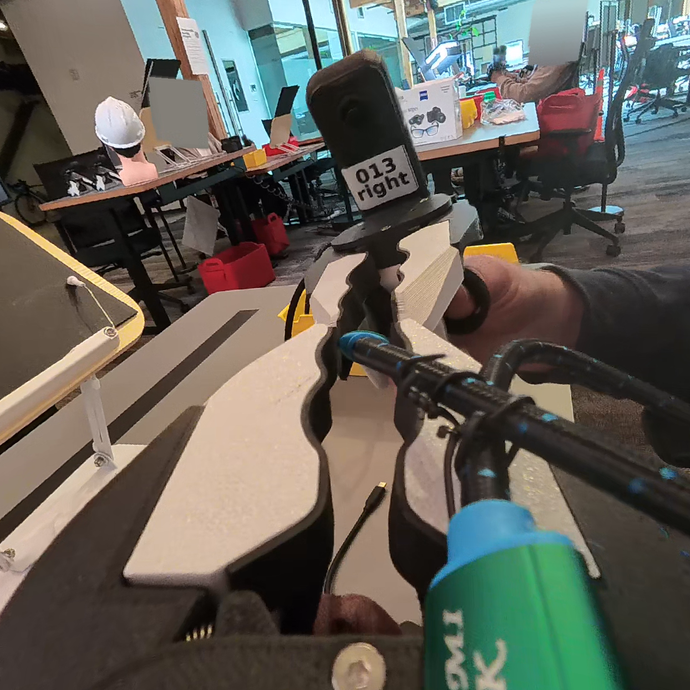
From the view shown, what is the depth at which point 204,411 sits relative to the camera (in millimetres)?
93

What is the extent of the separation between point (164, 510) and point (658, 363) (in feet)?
1.113

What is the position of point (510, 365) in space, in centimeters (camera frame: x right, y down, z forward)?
(3.6, 0.5, 9.6)

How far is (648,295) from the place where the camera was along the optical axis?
304mm

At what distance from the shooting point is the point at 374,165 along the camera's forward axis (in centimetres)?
26.5

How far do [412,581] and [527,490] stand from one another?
2.4cm

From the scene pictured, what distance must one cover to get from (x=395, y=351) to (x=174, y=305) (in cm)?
341.0

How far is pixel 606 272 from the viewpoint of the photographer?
31.4cm

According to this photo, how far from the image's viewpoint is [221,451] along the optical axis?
83mm

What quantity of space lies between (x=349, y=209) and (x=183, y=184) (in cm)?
169.2

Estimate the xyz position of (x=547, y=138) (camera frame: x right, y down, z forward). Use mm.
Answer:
(1036, -1049, 2294)

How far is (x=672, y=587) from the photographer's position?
5.8cm

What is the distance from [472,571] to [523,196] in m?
3.207

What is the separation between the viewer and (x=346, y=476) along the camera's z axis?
45.7 centimetres

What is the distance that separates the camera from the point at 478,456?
0.073 m

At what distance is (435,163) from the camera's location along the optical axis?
1.846 m

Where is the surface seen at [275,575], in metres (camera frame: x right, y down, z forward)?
(-0.010, 0.035, 0.067)
